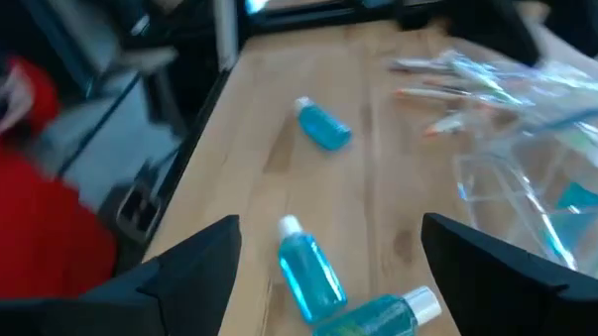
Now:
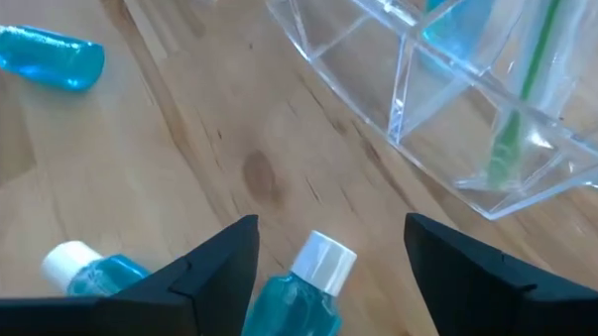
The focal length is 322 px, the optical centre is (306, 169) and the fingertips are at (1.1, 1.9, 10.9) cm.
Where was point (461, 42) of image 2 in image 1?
[566, 233]
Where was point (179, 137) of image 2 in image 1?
[368, 200]
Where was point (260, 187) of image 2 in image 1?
[401, 251]
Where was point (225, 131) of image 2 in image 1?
[394, 210]
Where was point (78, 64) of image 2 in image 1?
[335, 137]
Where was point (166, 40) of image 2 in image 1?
[385, 147]
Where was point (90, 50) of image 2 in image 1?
[344, 133]
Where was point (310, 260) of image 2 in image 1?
[415, 296]
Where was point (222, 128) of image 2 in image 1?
[394, 208]
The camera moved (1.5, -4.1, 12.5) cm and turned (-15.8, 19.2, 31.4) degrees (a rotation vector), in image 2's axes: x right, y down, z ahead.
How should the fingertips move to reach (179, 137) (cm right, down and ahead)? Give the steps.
In image 1: (368, 200)
Lens distortion: small
With the camera's turn undone = (368, 200) rotated by (15.8, -19.2, -31.4) degrees = (247, 106)
Parallax in x = 247 − 179 = 68 px
Pixels from centre = 247 − 306 = -59 px
Depth = (focal length × move right − pixels from centre × move ahead) / parallax = (322 × 1.5 − (-59) × 12.5) / 68 = (483 − (-737.5)) / 68 = 1220.5 / 68 = 17.9 cm
Right of the camera = (x − centre x) × depth / focal length = (179 − 306) × 17.9 / 322 = -7.1 cm
Down from the camera = (y − centre y) × depth / focal length = (137 − 169) × 17.9 / 322 = -1.8 cm
Offset = (right, down, depth) − fingertips = (-7.1, -1.8, 17.9) − (1.1, 1.9, 10.9) = (-8.2, -3.7, 7.0) cm
Between the fingers? no
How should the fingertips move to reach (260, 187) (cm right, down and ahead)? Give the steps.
In image 1: (401, 251)
Lens distortion: small
With the camera's turn undone = (401, 251) rotated by (15.8, -19.2, -31.4) degrees = (298, 133)
Parallax in y = 133 − 187 = -54 px
Pixels from centre = 133 − 169 = -36 px
Depth = (focal length × move down − pixels from centre × move ahead) / parallax = (322 × (-4.1) − (-36) × 12.5) / (-54) = (-1320.2 − (-450)) / (-54) = -870.2 / (-54) = 16.1 cm
Right of the camera = (x − centre x) × depth / focal length = (260 − 306) × 16.1 / 322 = -2.3 cm
Down from the camera = (y − centre y) × depth / focal length = (187 − 169) × 16.1 / 322 = 0.9 cm
Offset = (right, down, depth) − fingertips = (-2.3, 0.9, 16.1) − (1.1, 1.9, 10.9) = (-3.4, -1.0, 5.2) cm
Between the fingers? no
